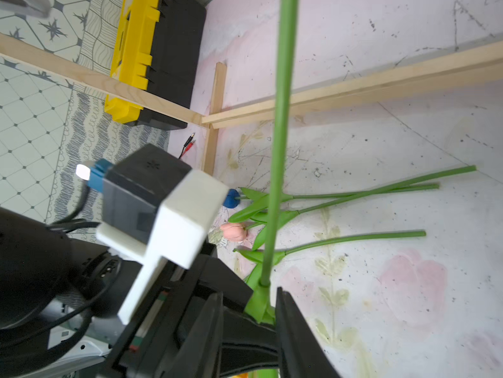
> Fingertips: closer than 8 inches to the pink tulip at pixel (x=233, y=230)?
No.
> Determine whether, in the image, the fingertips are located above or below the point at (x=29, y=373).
Above.
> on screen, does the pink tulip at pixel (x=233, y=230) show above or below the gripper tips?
Above.
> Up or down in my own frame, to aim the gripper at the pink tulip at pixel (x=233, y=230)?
Down.
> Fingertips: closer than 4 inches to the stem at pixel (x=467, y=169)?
No.
